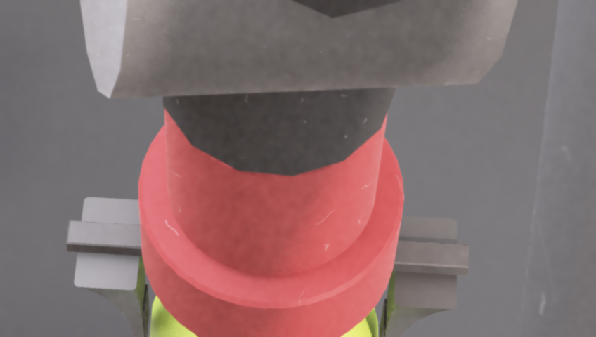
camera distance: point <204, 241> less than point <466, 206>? yes
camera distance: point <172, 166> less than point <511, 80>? yes
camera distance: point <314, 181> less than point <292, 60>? no
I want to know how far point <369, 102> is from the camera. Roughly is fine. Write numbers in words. five hundred eighteen millimetres
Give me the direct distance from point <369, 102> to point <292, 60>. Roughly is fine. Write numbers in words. fifty-nine millimetres
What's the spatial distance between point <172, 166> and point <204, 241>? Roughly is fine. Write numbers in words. twenty-seven millimetres
